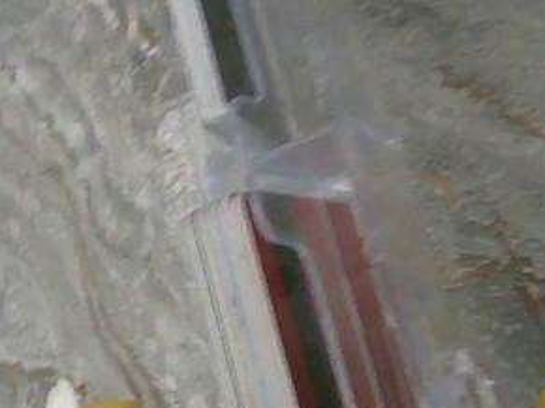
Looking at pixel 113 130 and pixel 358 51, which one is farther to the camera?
pixel 113 130

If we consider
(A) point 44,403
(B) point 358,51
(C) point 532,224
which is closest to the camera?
(C) point 532,224

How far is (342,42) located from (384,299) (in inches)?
3.16

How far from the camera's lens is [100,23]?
289mm

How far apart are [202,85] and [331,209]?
6.7cm

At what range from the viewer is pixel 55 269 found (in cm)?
30.4

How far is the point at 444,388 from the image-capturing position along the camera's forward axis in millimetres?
209

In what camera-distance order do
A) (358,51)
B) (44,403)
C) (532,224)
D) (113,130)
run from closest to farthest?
(532,224)
(358,51)
(113,130)
(44,403)

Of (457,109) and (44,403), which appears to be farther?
(44,403)

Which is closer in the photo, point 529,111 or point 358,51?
point 529,111

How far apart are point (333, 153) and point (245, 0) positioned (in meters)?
0.064

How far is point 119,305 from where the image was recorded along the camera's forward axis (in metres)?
0.283

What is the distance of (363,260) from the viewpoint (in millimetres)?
222

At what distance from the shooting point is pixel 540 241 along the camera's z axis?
7.59 inches

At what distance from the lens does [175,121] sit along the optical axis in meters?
0.267

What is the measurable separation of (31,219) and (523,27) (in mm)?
213

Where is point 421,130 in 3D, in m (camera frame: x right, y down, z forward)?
(0.044, -0.022, 0.212)

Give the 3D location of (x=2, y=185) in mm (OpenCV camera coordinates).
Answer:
(-115, -9, 323)

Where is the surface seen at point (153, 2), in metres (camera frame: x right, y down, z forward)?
(-0.044, -0.075, 0.273)

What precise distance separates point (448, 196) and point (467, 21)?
0.050 metres

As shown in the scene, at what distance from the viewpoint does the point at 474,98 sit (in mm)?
202

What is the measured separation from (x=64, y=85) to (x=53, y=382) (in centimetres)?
11.9

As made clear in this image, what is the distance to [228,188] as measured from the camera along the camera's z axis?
25.3cm
